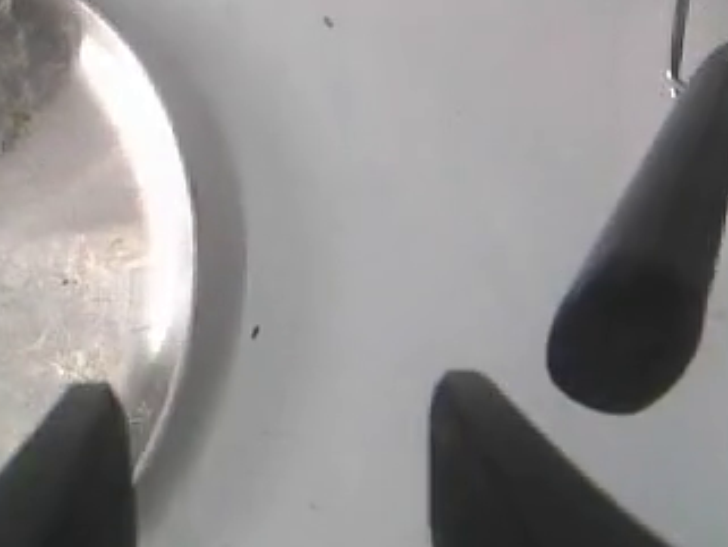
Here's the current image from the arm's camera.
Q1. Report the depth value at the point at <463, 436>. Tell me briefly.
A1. Measured from the camera, the point at <463, 436> is 10.4 centimeters away.

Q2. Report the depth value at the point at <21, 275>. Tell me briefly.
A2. Measured from the camera, the point at <21, 275> is 36.1 centimeters away.

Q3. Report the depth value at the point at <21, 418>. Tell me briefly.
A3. Measured from the camera, the point at <21, 418> is 34.7 centimeters away.

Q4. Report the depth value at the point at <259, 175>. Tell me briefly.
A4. Measured from the camera, the point at <259, 175> is 37.2 centimeters away.

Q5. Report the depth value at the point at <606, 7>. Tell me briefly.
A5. Measured from the camera, the point at <606, 7> is 36.1 centimeters away.

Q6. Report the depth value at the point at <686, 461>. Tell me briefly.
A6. Measured from the camera, the point at <686, 461> is 32.6 centimeters away.

